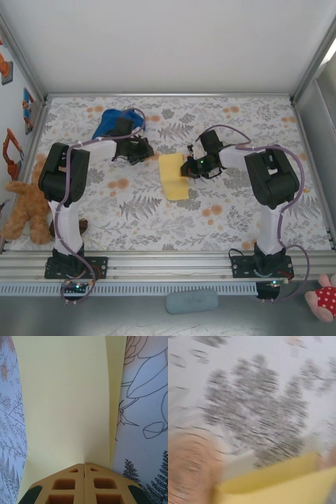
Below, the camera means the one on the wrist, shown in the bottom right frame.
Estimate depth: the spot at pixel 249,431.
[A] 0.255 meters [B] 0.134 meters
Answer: [B] 0.134 meters
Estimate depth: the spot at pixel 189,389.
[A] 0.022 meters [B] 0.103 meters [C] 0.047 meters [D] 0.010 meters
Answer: [B] 0.103 meters
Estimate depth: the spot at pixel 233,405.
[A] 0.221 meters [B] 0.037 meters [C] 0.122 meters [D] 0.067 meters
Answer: [C] 0.122 meters
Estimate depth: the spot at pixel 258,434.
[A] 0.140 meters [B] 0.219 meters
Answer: [A] 0.140 meters
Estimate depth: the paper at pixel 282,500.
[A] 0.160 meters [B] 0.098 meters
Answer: [A] 0.160 meters
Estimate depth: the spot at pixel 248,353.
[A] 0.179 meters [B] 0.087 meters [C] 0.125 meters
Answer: [C] 0.125 meters
